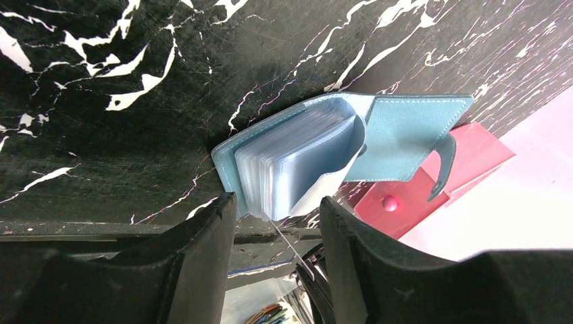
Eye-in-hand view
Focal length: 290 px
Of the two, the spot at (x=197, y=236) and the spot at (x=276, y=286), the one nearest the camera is the spot at (x=197, y=236).
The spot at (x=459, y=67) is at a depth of 0.248 m.
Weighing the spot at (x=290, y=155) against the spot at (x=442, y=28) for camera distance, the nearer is the spot at (x=290, y=155).
